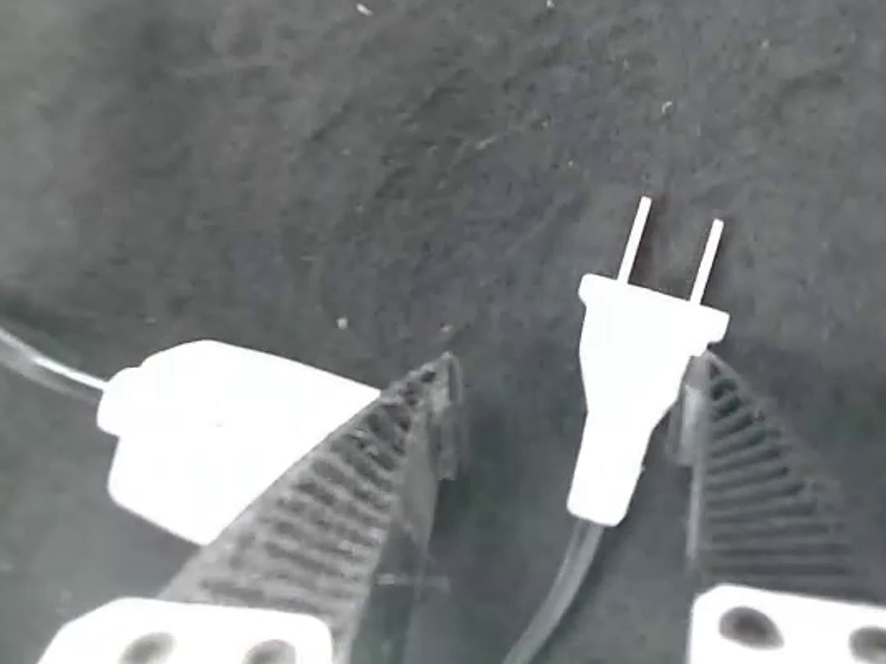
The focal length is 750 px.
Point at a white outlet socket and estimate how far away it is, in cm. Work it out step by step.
Pixel: (221, 434)
Opposite edges: (113, 501), (278, 358)
Size in pixels = √((278 − 113)² + (501 − 358)²) = 218 px
Actual size ≈ 3.6 cm
Depth = focal length × actual size / size in pixels = 750 × 3.6 / 218 = 12.4 cm
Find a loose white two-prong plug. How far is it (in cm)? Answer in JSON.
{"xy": [635, 378], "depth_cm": 12.6}
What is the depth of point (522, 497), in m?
0.136
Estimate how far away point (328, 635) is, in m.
0.076
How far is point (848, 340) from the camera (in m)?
0.126
